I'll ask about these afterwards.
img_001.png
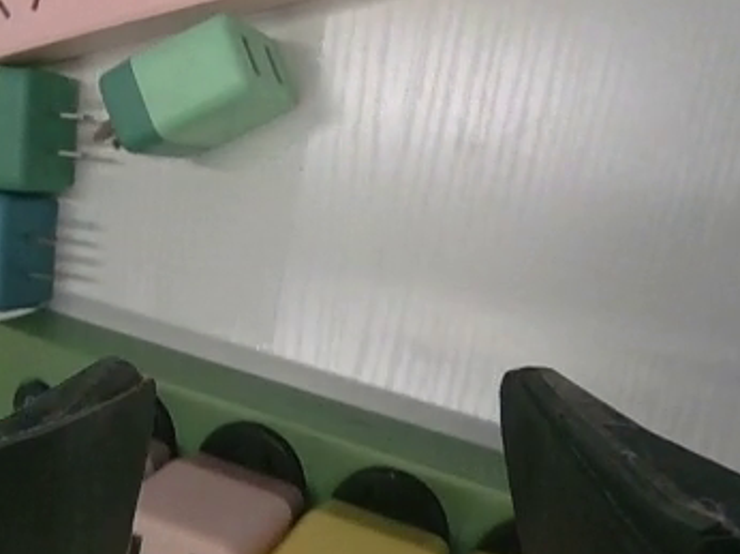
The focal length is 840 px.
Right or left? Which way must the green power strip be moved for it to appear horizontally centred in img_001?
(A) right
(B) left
A
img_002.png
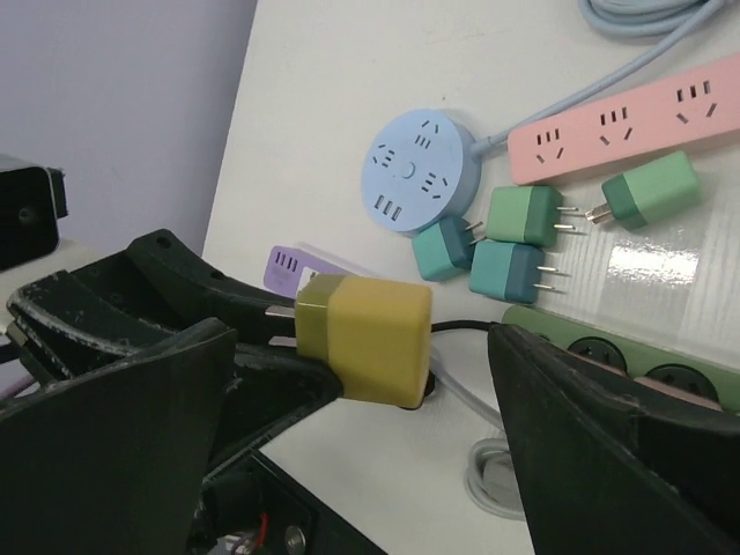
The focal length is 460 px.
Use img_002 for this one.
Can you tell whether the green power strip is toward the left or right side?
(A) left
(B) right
B
